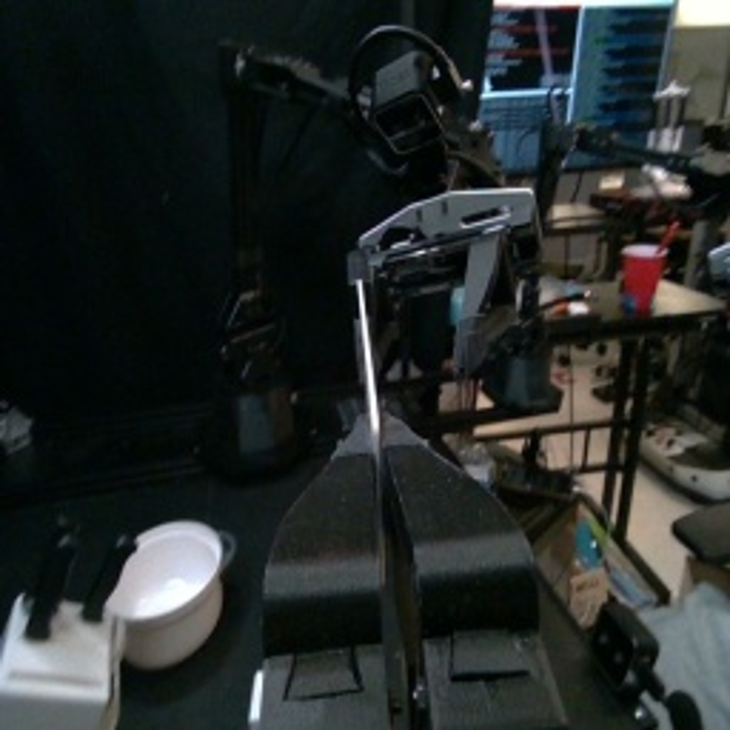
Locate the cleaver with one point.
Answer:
(369, 357)

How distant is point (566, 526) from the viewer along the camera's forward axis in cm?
88.5

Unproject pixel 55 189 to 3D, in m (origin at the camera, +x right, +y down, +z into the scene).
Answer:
(-0.514, -0.221, 0.734)

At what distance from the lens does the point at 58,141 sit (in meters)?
0.721

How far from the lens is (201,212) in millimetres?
787

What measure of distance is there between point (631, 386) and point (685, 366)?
0.912 meters

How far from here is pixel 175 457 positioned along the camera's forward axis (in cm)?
72.1

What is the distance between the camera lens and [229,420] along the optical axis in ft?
2.287

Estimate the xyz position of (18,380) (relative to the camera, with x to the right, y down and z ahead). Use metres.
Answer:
(-0.616, 0.018, 0.785)

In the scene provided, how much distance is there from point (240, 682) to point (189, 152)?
638 millimetres

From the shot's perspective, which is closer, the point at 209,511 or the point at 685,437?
the point at 209,511

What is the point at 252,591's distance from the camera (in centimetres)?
48.8

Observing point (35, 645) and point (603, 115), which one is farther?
point (603, 115)

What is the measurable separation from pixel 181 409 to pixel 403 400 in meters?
0.422

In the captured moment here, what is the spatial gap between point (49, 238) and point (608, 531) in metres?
1.596

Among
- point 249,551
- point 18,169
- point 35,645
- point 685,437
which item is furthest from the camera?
point 685,437

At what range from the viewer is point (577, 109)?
2.769 feet

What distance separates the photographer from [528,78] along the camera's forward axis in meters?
0.784
